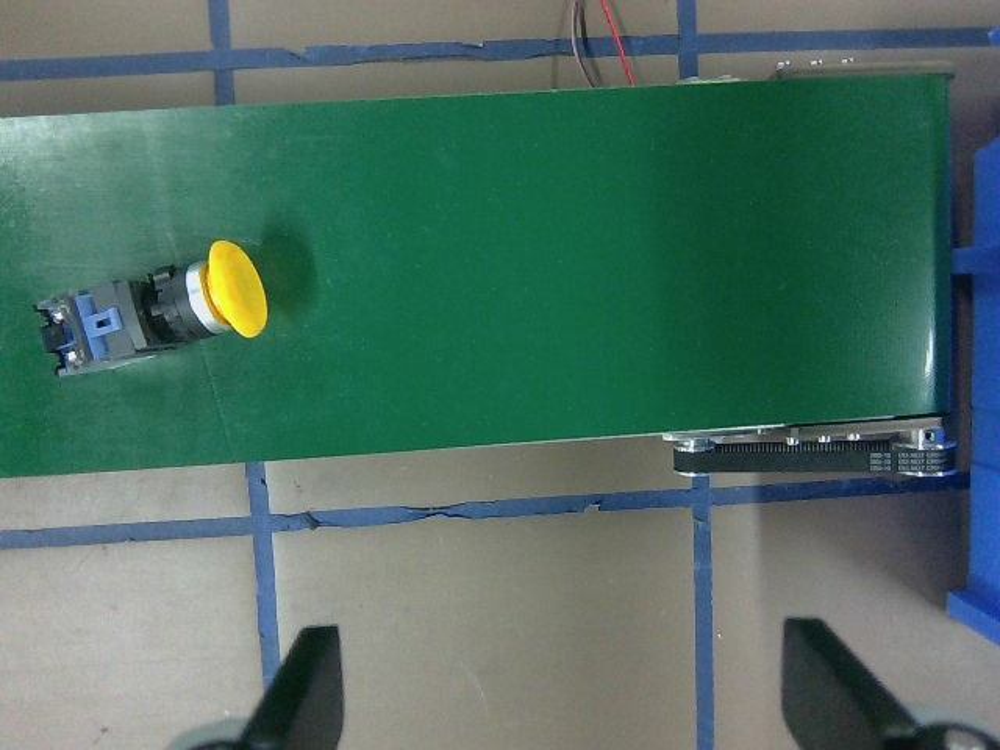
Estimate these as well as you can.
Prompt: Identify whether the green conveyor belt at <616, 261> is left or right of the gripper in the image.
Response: Right, I think.

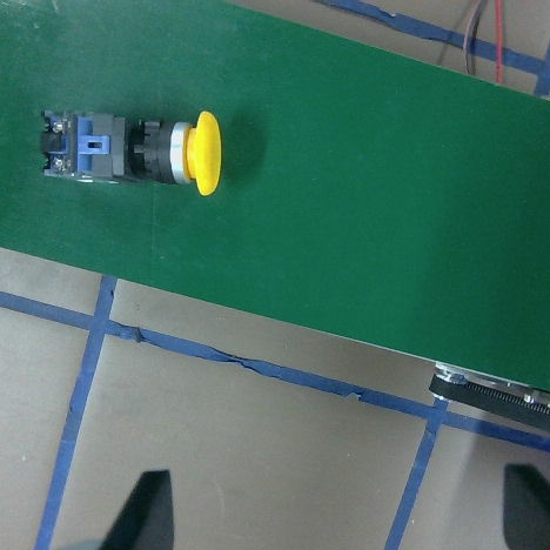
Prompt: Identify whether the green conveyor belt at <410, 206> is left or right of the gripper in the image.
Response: Right, I think.

